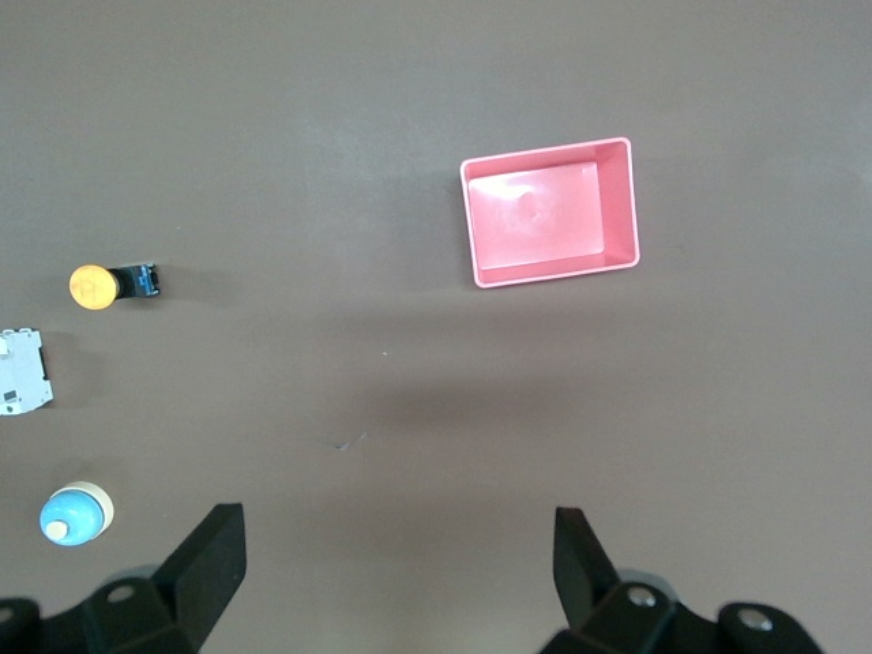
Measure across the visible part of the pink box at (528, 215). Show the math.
Real size: about 15.4 cm
Endpoints: (468, 224), (634, 201)
Apparent size = sqrt((634 - 468)^2 + (224 - 201)^2) = 168 px
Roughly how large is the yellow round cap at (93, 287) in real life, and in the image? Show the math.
Real size: about 3.9 cm
Endpoints: (74, 274), (113, 300)
Apparent size = sqrt((113 - 74)^2 + (300 - 274)^2) = 47 px
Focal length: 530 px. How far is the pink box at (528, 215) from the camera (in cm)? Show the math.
Depth = focal length * real size / apparent size = 530 * 15.4 / 168 = 48.6 cm
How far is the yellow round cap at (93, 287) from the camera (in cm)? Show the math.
Depth = focal length * real size / apparent size = 530 * 3.9 / 47 = 44.0 cm
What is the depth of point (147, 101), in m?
0.496
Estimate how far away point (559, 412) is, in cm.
55.2
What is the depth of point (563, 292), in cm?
53.1
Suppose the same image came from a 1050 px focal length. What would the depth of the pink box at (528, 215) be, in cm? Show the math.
Depth = focal length * real size / apparent size = 1050 * 15.4 / 168 = 96.2 cm
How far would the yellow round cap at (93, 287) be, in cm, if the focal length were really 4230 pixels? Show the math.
Depth = focal length * real size / apparent size = 4230 * 3.9 / 47 = 351.0 cm
